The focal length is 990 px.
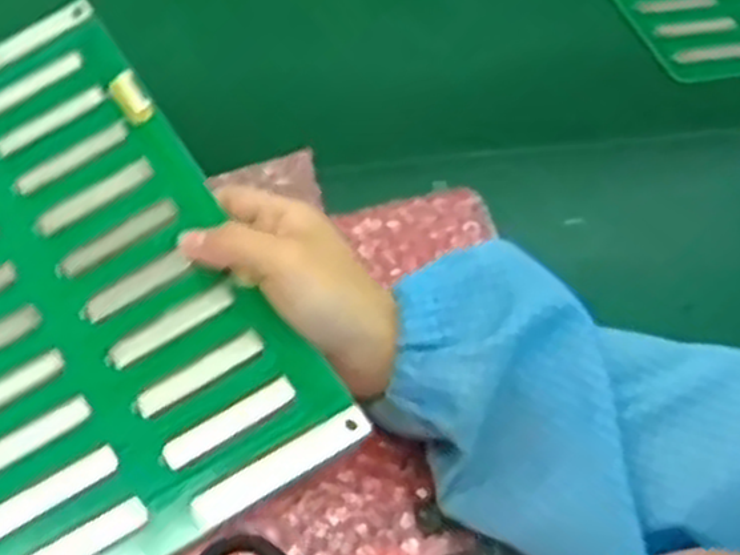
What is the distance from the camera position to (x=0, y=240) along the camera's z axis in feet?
1.48

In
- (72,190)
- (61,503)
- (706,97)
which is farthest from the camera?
(706,97)

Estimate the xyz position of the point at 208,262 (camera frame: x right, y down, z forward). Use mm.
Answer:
(-72, -7, 439)

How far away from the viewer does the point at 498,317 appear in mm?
424

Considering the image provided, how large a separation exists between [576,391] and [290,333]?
0.389 feet

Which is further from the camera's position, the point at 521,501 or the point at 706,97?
the point at 706,97

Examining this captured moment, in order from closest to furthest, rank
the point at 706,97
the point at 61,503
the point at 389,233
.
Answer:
the point at 61,503, the point at 389,233, the point at 706,97

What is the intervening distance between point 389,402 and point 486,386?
47 millimetres

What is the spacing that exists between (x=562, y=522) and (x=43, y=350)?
0.23 meters

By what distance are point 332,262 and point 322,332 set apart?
30mm

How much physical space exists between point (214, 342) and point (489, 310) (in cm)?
11.6

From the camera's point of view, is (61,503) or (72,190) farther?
(72,190)

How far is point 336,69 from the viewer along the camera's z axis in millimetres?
682

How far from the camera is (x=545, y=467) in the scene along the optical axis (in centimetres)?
43.1

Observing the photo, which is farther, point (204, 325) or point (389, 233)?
point (389, 233)

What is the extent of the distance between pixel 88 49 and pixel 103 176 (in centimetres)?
7.8

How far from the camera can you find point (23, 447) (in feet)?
1.34

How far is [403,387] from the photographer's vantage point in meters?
0.43

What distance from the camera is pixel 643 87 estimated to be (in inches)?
27.41

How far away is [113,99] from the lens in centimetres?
48.1

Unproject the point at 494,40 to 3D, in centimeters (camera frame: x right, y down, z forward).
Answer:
(7.9, -15.7, 69.0)

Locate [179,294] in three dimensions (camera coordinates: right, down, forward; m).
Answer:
(-0.085, 0.008, 0.439)

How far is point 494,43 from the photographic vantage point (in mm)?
689
